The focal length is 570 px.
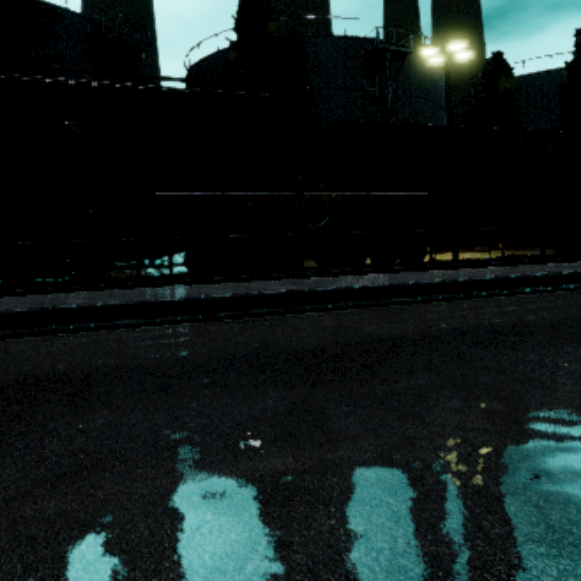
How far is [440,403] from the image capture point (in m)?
2.74

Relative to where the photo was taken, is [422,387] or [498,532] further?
[422,387]

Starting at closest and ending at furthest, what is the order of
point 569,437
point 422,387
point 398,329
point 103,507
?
point 103,507, point 569,437, point 422,387, point 398,329

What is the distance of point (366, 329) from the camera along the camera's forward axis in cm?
569

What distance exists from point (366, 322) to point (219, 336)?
63.4 inches

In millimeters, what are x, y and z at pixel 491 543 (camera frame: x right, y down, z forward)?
(516, 641, 1414)

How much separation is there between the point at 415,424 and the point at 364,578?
3.85 ft

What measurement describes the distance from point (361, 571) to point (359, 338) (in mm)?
3786

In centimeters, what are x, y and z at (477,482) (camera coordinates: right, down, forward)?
(61, 62, 178)

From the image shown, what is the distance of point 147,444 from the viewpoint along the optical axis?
98.0 inches

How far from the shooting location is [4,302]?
32.2ft

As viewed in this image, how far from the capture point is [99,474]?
2.18m

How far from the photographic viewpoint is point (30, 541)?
1.70 meters

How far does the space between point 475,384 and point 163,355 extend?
2704mm

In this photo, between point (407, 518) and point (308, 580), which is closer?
point (308, 580)

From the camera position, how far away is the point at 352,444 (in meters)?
2.26

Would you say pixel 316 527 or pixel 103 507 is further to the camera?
pixel 103 507

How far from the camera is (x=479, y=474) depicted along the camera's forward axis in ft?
6.06

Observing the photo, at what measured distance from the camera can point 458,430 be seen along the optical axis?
2316mm

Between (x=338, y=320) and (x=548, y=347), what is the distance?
293cm

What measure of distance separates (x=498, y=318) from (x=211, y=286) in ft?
22.3

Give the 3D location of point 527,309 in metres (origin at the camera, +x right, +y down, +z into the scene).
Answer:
(2.88, 0.25, 6.54)

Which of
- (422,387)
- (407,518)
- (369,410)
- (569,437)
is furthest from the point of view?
(422,387)
